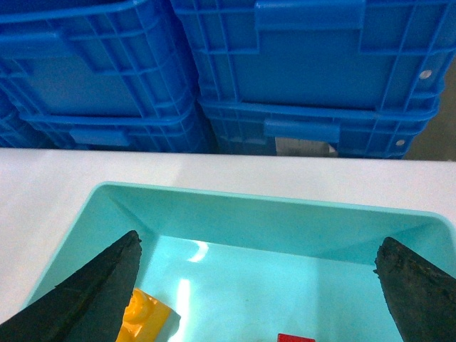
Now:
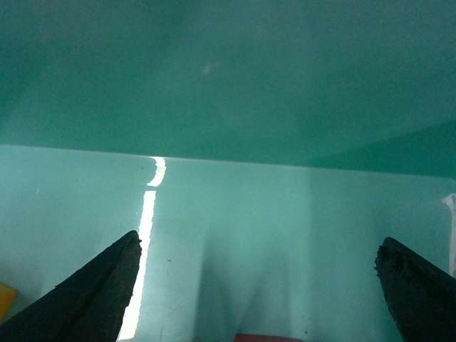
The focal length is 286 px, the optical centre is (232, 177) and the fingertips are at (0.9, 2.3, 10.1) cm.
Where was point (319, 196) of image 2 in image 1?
[322, 272]
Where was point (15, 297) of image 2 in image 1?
[169, 313]
